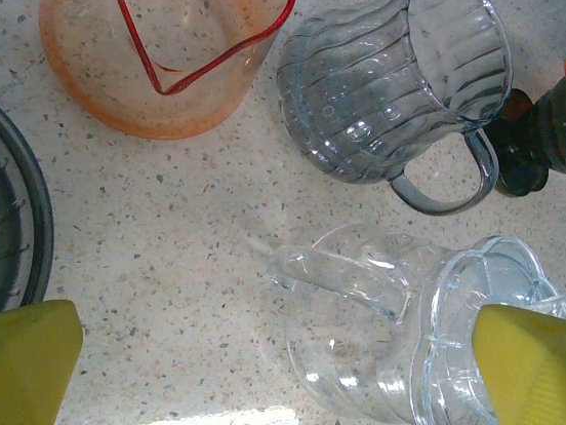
* **end effector line-up move for the orange cup seen at x=167, y=35 (metres):** 0.060 to the left, 0.044 up
